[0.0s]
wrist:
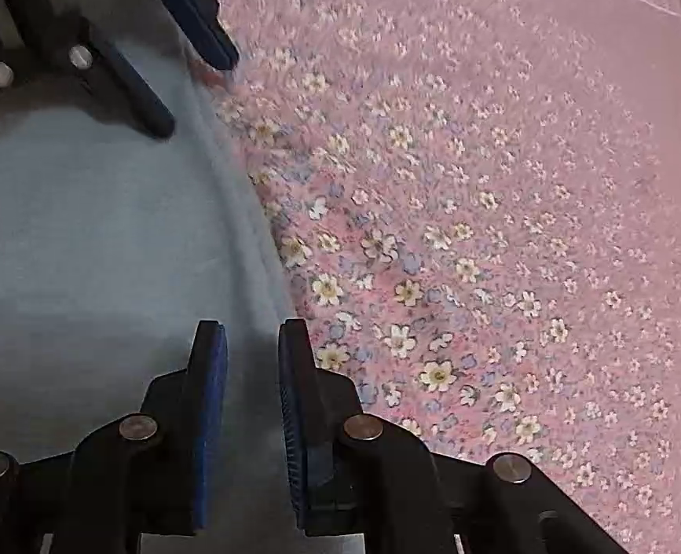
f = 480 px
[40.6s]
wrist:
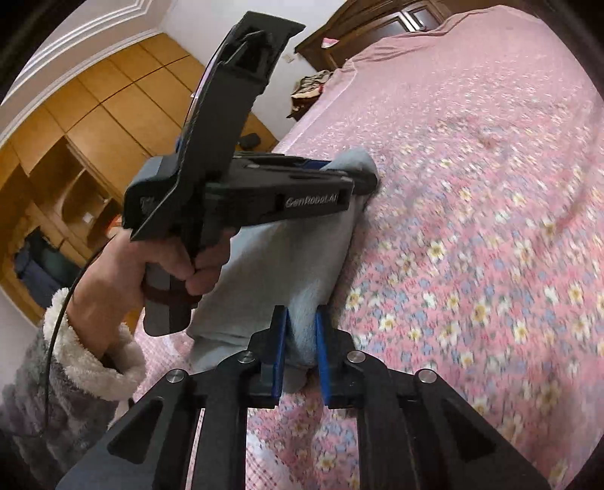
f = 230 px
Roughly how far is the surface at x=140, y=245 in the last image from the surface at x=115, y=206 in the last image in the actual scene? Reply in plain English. Around 189.2 cm.
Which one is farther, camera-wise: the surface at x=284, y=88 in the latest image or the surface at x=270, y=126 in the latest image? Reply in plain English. Probably the surface at x=270, y=126 in the latest image.
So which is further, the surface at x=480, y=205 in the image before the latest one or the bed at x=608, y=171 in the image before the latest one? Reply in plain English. The bed at x=608, y=171 in the image before the latest one, it's more distant.
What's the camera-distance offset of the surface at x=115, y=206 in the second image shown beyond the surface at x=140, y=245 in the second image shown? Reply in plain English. Around 126.8 cm, I think.
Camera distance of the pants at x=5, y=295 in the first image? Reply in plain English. 12.3 cm.
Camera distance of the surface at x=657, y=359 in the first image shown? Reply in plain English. Around 26.0 cm.
